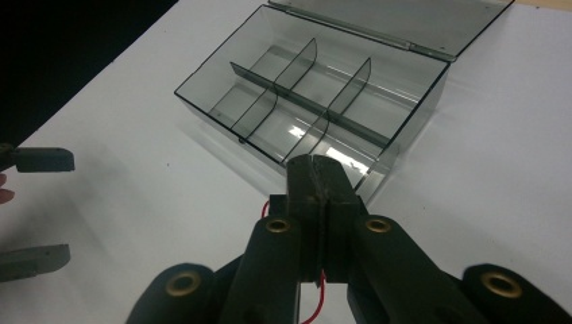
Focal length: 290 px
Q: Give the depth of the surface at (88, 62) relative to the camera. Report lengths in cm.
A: I'd say 41 centimetres.
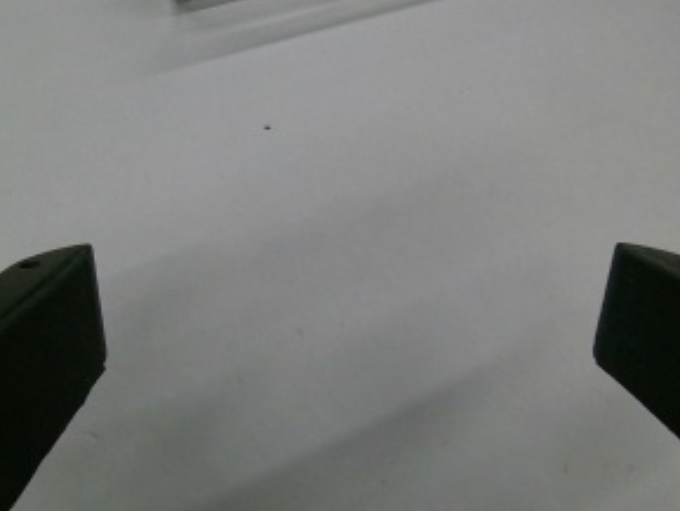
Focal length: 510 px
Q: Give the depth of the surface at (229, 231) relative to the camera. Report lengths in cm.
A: I'd say 14 centimetres.
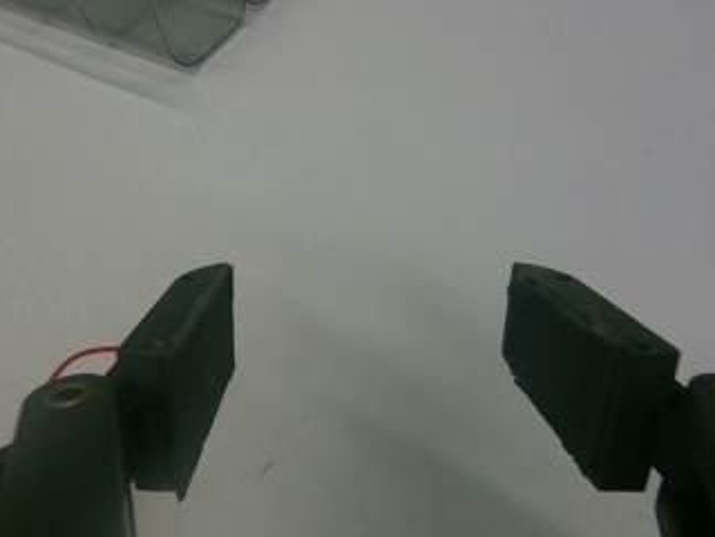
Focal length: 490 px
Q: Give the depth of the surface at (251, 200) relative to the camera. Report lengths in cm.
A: I'd say 20 centimetres.
